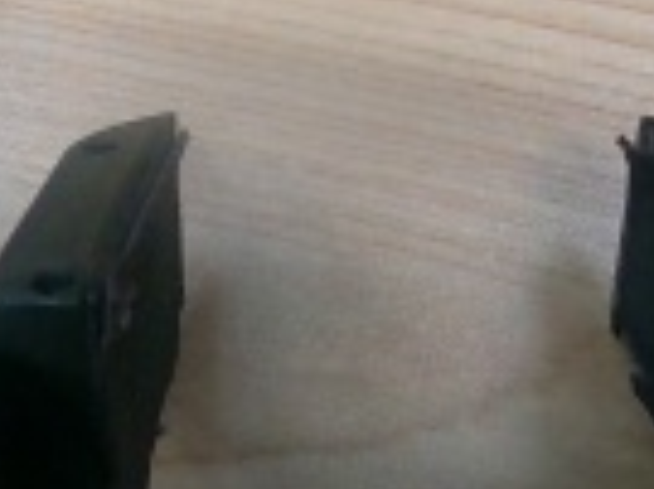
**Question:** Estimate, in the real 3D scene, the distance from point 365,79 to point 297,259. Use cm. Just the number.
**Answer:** 2.8

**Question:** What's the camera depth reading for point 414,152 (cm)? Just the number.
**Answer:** 14.4

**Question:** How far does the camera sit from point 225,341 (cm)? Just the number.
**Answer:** 13.2

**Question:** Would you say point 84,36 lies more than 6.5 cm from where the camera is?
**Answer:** yes

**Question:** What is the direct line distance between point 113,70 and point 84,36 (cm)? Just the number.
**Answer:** 0.7

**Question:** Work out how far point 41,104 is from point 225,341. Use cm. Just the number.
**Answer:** 4.4

